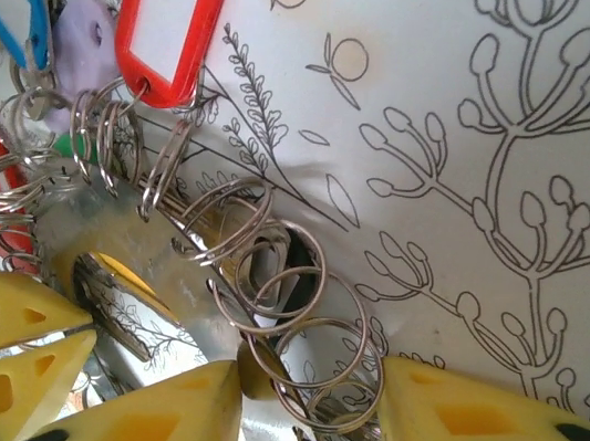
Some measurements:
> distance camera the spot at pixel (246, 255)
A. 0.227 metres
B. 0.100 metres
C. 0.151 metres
B.
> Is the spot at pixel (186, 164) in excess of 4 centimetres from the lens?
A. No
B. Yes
B.
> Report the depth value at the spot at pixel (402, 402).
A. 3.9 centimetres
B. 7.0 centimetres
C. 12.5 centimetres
B.
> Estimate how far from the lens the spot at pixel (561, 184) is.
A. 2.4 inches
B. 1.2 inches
A.
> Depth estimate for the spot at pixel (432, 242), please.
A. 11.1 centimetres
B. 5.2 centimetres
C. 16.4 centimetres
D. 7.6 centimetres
D.
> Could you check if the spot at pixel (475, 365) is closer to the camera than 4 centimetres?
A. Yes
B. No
B.
